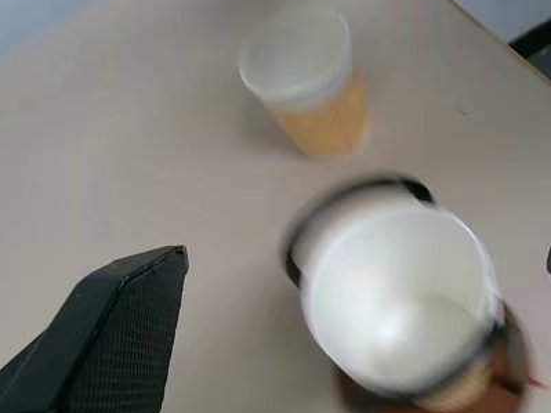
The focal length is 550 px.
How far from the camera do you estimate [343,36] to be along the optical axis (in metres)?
0.319

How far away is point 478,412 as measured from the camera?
266 millimetres

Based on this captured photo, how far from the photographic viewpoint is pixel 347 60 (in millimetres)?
324

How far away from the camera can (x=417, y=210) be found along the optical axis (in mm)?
217

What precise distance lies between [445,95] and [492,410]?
215mm

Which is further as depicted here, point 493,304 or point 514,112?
point 514,112

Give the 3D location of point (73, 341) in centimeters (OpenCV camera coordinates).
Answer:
(-2.4, 1.6, 6.6)

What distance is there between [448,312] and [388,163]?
0.116m

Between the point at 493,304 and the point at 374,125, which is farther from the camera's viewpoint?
the point at 374,125

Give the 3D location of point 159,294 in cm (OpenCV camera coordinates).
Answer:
(-1.9, 1.4, 9.0)

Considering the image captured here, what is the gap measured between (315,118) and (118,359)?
0.286 metres

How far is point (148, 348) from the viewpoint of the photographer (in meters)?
0.083

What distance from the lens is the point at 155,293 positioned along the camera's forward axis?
88 mm

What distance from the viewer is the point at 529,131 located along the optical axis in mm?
343

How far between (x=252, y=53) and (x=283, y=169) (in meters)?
0.090

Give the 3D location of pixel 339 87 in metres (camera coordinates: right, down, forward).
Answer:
(0.039, -0.072, 0.331)

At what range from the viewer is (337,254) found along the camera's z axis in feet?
0.748

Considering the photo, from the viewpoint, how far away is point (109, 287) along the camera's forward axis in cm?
7.6

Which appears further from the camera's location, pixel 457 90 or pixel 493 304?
pixel 457 90

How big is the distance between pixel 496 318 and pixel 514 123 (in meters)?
0.202

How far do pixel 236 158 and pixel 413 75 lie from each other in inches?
5.71
